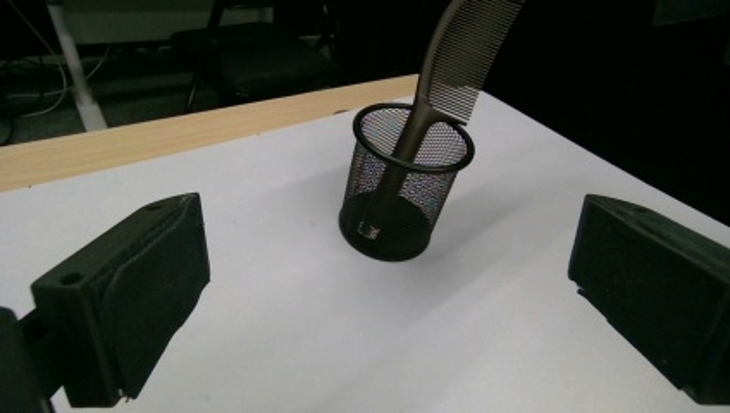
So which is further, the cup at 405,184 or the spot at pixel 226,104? the spot at pixel 226,104
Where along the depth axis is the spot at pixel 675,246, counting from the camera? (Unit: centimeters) about 6.9 centimeters
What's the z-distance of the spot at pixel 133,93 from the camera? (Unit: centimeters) about 155.4 centimeters
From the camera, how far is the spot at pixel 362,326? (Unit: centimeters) about 26.0 centimeters
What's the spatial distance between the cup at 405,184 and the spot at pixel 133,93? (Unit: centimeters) about 170.3 centimeters
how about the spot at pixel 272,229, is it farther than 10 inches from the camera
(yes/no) yes
